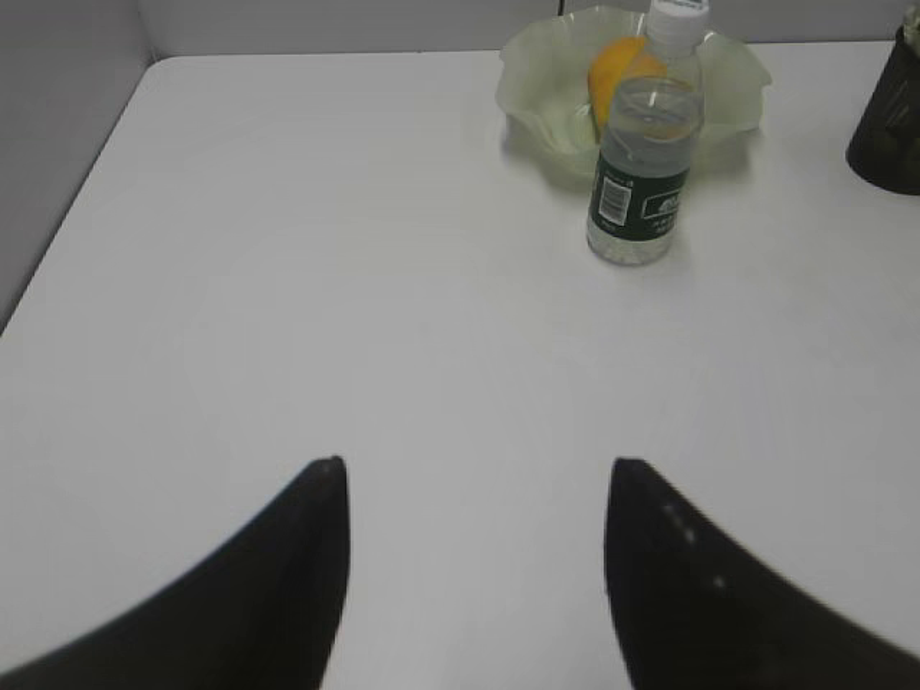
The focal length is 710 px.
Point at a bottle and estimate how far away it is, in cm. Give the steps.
Location: (650, 135)
Edges: (609, 117), (696, 140)
Span in the image = √((696 - 609)² + (140 - 117)²) = 90 px
Actual span ≈ 5.3 cm
Depth = focal length × actual span / span in the image = 710 × 5.3 / 90 = 41.8 cm
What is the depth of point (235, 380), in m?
0.426
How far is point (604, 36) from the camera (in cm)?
61.4
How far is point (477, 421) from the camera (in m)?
0.403
